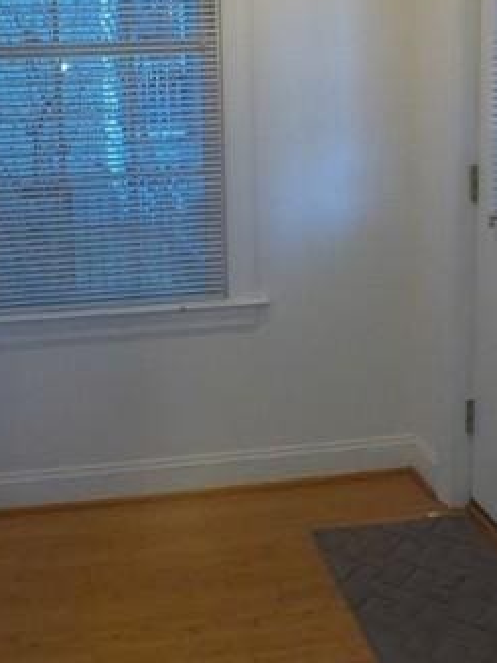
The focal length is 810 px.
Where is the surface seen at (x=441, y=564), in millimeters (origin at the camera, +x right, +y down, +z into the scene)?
(554, 652, 2571)

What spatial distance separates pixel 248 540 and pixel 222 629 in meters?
0.42

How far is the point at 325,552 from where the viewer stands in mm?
2631

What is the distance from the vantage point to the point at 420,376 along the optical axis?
294cm

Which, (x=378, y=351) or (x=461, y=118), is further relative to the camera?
(x=378, y=351)

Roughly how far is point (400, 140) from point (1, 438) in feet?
5.51

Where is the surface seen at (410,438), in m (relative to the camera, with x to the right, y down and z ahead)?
(0.58, 0.36, 3.07)

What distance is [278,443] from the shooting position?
299 centimetres

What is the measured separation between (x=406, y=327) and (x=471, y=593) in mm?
890

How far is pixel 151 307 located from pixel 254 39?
96 cm

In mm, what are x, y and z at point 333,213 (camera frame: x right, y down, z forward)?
(291, -411, 2782)

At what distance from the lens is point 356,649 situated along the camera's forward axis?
2.24 m

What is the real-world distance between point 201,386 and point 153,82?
41.4 inches

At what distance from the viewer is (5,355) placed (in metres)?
2.71

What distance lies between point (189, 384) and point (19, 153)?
97cm

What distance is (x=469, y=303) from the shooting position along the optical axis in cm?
264

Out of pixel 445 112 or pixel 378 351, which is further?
pixel 378 351

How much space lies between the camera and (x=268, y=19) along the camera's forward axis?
2.53 m

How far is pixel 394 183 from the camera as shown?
279cm

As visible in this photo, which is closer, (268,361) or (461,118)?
(461,118)

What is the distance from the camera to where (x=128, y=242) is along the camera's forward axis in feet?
8.85
